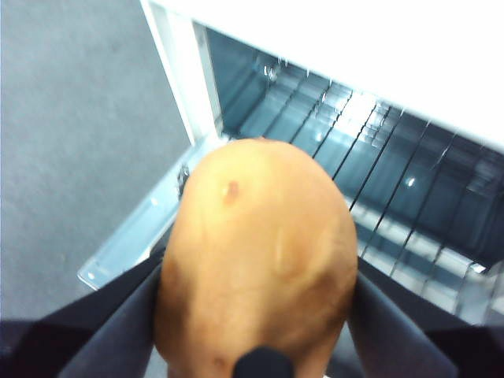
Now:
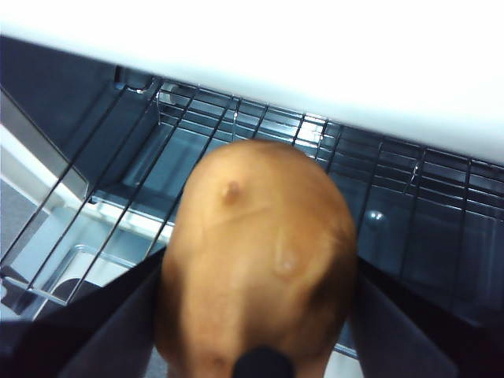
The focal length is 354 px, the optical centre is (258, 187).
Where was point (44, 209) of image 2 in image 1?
[191, 137]
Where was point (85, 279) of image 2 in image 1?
hidden
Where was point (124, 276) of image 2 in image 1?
on the gripper
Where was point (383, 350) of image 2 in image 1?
on the gripper
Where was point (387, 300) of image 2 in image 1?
on the gripper
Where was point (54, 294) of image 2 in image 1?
hidden
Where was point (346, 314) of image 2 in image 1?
on the gripper
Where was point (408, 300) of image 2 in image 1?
on the gripper
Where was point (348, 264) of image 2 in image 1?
on the gripper
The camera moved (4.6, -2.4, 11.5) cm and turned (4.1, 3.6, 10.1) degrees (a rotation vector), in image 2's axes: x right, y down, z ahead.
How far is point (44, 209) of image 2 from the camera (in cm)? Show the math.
Match in image 1: (191, 137)
Lens distortion: small
Corrected for the turn = (191, 137) rotated by (-4.1, -3.6, -10.1) degrees = (163, 177)
Disparity in x = 163 − 44 = 119 px
Pixels from centre = 163 − 258 = -95 px
Depth = (focal length × move right − pixels from centre × move ahead) ÷ disparity = (354 × 4.6 − (-95) × 11.5) ÷ 119 = (1628.4 − (-1092.5)) ÷ 119 = 2720.9 ÷ 119 = 22.9 cm
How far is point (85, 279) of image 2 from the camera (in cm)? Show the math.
Match in image 1: hidden, so can't triangulate
Depth ≈ 20.3 cm
